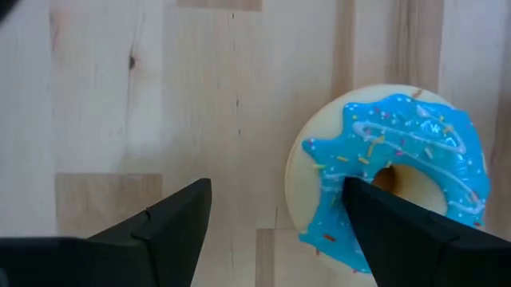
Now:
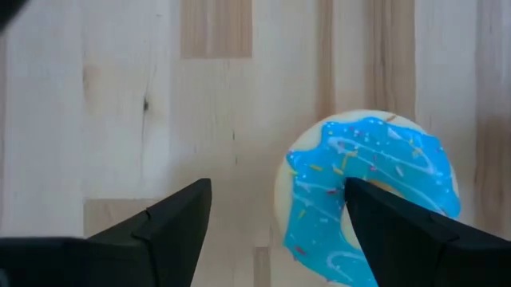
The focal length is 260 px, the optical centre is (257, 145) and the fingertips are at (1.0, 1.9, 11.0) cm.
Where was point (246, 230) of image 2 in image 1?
[249, 211]
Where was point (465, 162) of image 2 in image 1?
[485, 139]
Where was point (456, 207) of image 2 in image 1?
[487, 188]
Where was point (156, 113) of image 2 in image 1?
[145, 72]
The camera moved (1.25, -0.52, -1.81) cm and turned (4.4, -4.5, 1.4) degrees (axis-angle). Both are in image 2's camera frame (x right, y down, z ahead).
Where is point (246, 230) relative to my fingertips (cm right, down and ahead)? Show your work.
Same point in image 1: (249, 211)
Lens distortion: small
Corrected for the turn = (249, 211) rotated by (-4.4, 4.5, -1.4) degrees = (271, 233)
Shift in x = 271 - 246 = 25 px
Pixels from centre = 271 - 257 = 14 px
Depth = (focal length · move right - pixels from centre · move ahead) / shift = (260 · 1.25 - 14 · (-1.81)) / 25 = (325 - (-25.34)) / 25 = 350.34 / 25 = 14.0 cm
Right of the camera = (x - centre x) · depth / focal length = (246 - 257) · 14.0 / 260 = -0.6 cm
Down from the camera = (y - centre y) · depth / focal length = (230 - 145) · 14.0 / 260 = 4.6 cm
Offset = (right, down, depth) - fingertips = (-0.6, 4.6, 14.0) - (1.0, 1.9, 11.0) = (-1.6, 2.7, 3.0) cm
Between the fingers? no
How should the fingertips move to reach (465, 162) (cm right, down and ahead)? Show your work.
Same point in image 1: (485, 139)
Lens distortion: small
Corrected for the turn = (485, 139) rotated by (-4.4, 4.5, -1.4) degrees = (524, 153)
Shift in x = 524 - 465 = 59 px
Pixels from centre = 524 - 257 = 267 px
Depth = (focal length · move right - pixels from centre · move ahead) / shift = (260 · 1.25 - 267 · (-1.81)) / 59 = (325 - (-483.27)) / 59 = 808.27 / 59 = 13.7 cm
Right of the camera ≈ 11.2 cm
Down from the camera ≈ 0.9 cm
Offset = (right, down, depth) - fingertips = (11.2, 0.9, 13.7) - (1.0, 1.9, 11.0) = (10.2, -1.0, 2.7) cm
Between the fingers? no
